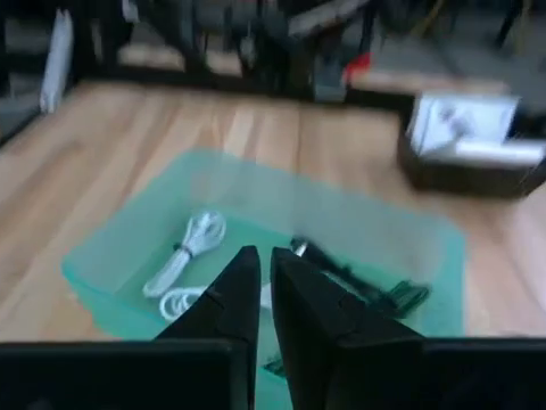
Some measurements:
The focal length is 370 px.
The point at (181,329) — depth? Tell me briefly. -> From where the picture was taken, the point at (181,329) is about 61 millimetres away.
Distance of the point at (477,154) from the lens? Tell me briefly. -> Measured from the camera, the point at (477,154) is 382 millimetres away.
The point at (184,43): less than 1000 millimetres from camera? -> yes
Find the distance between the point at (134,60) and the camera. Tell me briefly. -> The point at (134,60) is at a depth of 641 millimetres.
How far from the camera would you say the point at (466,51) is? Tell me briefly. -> Measured from the camera, the point at (466,51) is 3647 millimetres away.
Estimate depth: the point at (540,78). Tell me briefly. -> The point at (540,78) appears at a camera distance of 3247 millimetres.
